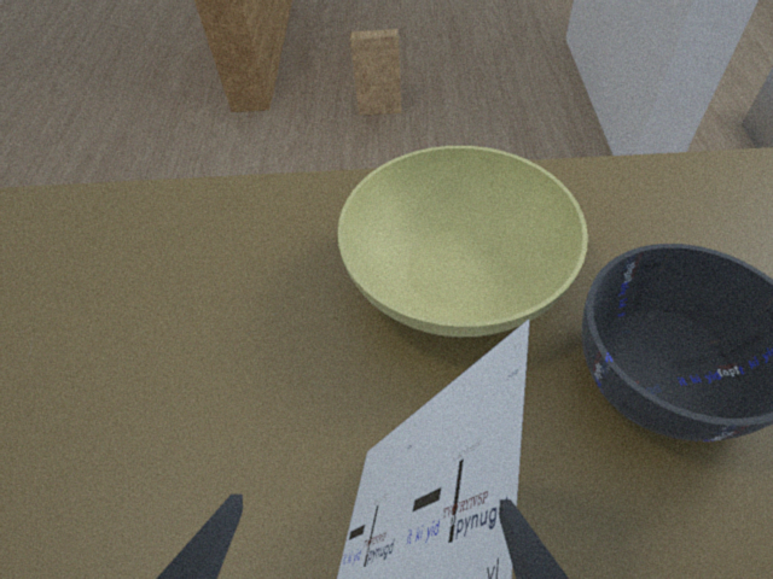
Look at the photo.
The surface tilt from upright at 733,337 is 26°.
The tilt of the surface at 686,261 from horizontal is 85°.
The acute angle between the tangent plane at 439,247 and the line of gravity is 90°.
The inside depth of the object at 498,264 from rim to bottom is 0.052 meters.
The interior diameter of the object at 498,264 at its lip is 0.173 meters.
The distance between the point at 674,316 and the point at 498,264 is 0.133 meters.
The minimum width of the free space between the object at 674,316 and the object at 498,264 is 0.011 meters.
